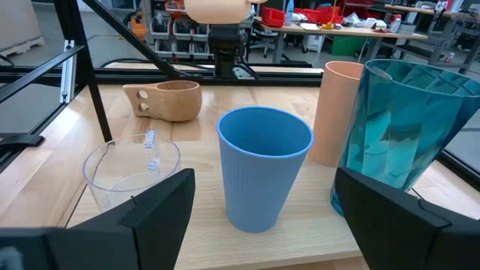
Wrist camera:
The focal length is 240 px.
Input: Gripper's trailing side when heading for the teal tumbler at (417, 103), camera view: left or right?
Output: Left.
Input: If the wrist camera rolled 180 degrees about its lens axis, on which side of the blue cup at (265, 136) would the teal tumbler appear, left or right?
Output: Left.
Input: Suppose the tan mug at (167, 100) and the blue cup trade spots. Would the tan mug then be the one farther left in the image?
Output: No.
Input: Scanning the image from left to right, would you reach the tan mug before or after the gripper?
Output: Before.
